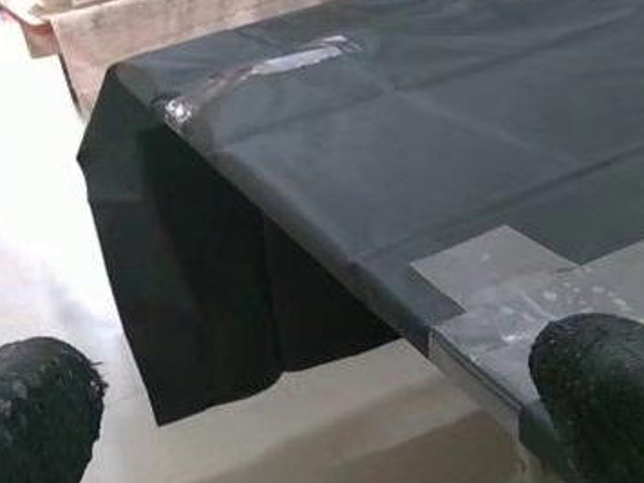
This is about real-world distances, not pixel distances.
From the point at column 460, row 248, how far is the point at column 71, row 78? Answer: 109.0 centimeters.
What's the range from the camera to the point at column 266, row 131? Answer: 50.7 centimeters.
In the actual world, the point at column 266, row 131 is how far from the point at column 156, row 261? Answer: 43.8 centimeters.
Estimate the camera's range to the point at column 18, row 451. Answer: 7.4 centimeters.
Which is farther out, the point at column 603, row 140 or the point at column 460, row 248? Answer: The point at column 603, row 140.
